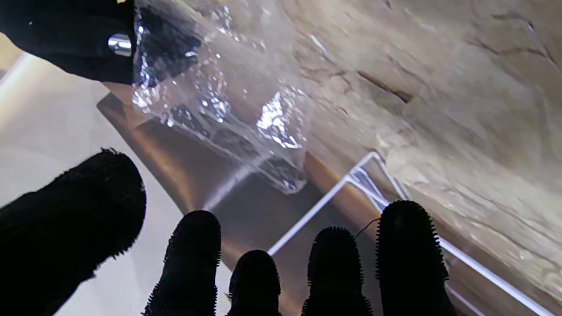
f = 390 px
- Checking: how far is point <85, 222> from my camera right now?
- about 0.065 m
- what depth is point <497, 22> at
- about 0.121 m
- What depth would a depth sensor at the camera report for point <436, 15>?
- about 0.140 m
- Which would the camera see as farther away: point <43, 28> or point <555, 252>?
- point <43, 28>
- Determine whether point <497, 297> or point <0, 134> is closer to the camera.
- point <497, 297>
